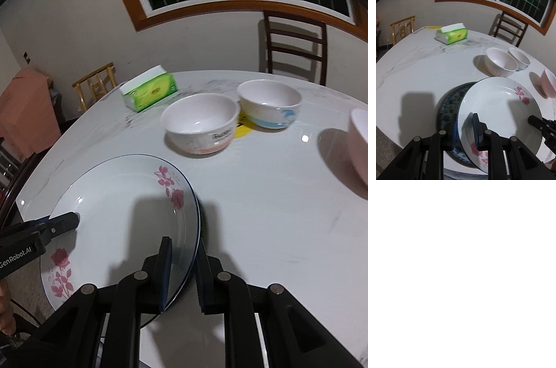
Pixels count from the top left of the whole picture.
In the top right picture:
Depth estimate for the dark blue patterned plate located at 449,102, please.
7.1 inches
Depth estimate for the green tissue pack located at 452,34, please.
12.4 inches
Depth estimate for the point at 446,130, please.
3.2 inches
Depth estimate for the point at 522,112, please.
5.7 inches
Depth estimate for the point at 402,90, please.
7.8 inches
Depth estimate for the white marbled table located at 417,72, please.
9.4 inches
